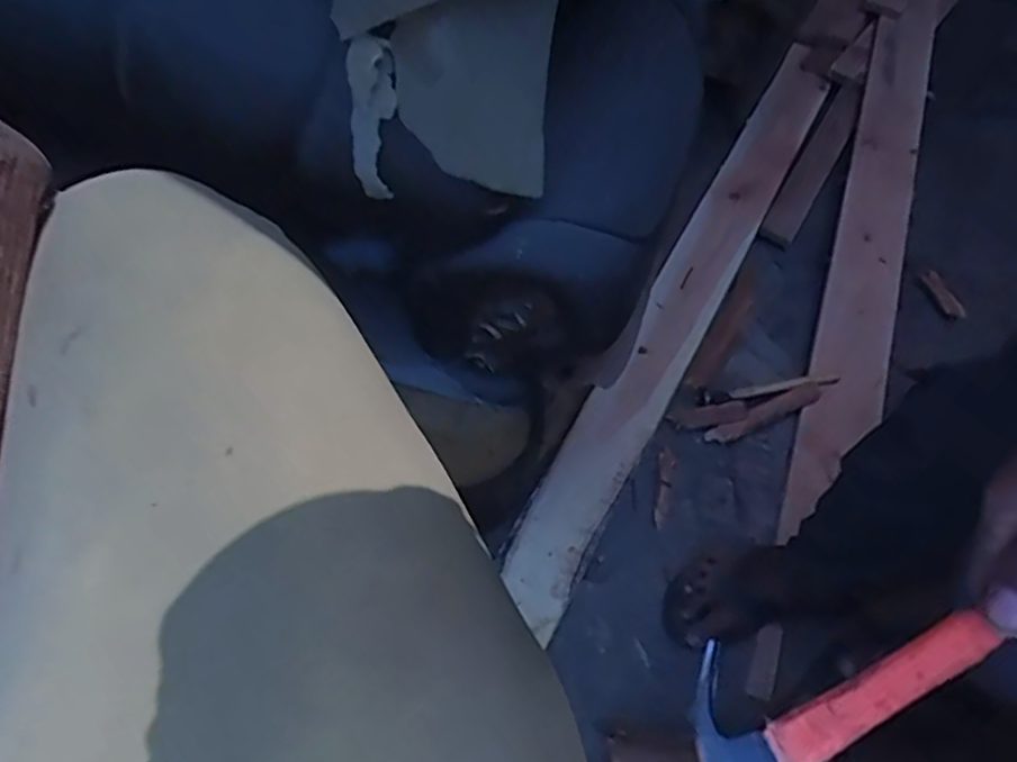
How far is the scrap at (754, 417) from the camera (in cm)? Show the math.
Endpoints: (678, 428), (839, 376)
Physical size ~ 26.4 cm
Size in the image = sqrt((839 - 678)**2 + (428 - 376)**2) = 169 px
Focal length ~ 780 px
Depth = focal length * physical size / size in the image = 780 * 26.4 / 169 = 121.8 cm
